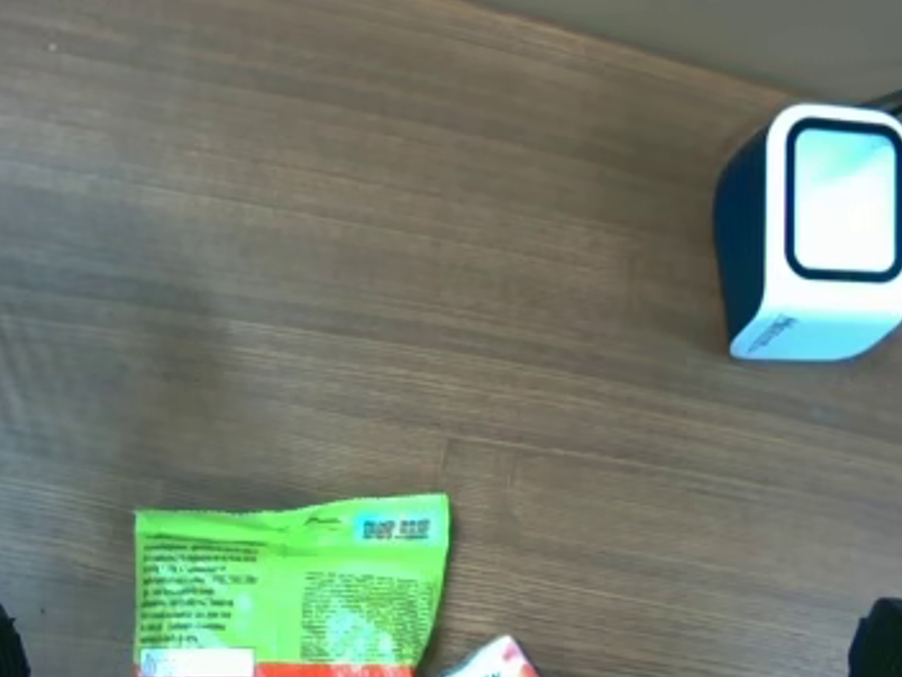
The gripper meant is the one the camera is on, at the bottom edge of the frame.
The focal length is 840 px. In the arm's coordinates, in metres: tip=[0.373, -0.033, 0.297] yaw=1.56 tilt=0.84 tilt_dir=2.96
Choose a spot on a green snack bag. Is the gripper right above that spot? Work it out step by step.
Green snack bag: pixel (290, 596)
Spot straight below the gripper: (315, 666)
Offset right in the image ~ -0.012 m
Offset up in the image ~ 0.029 m
Image right, in the arm's axes = (cos(yaw), sin(yaw)) = (cos(1.56), sin(1.56)) = (0.011, 1.000)
Image up, in the arm's axes = (-sin(yaw), cos(yaw)) = (-1.000, 0.011)
Move = offset right * image right + offset up * image up = -0.012 * (0.011, 1.000) + 0.029 * (-1.000, 0.011) = (-0.029, -0.012) m
Target = tip + move = (0.373, -0.033) + (-0.029, -0.012) = (0.344, -0.045) m
Distance to move = sqrt((-0.029)**2 + (-0.012)**2) = 0.031 m
Lined up (within 0.02 m)? 0.031 >= 0.02, so no
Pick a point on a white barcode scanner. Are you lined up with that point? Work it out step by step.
White barcode scanner: pixel (813, 196)
Spot straight below the gripper: (315, 666)
Offset right in the image ~ 0.239 m
Offset up in the image ~ 0.229 m
Image right, in the arm's axes = (cos(yaw), sin(yaw)) = (cos(1.56), sin(1.56)) = (0.011, 1.000)
Image up, in the arm's axes = (-sin(yaw), cos(yaw)) = (-1.000, 0.011)
Move = offset right * image right + offset up * image up = 0.239 * (0.011, 1.000) + 0.229 * (-1.000, 0.011) = (-0.226, 0.242) m
Target = tip + move = (0.373, -0.033) + (-0.226, 0.242) = (0.147, 0.209) m
Distance to move = sqrt((-0.226)**2 + 0.242**2) = 0.331 m
Lined up (within 0.02 m)? 0.331 >= 0.02, so no
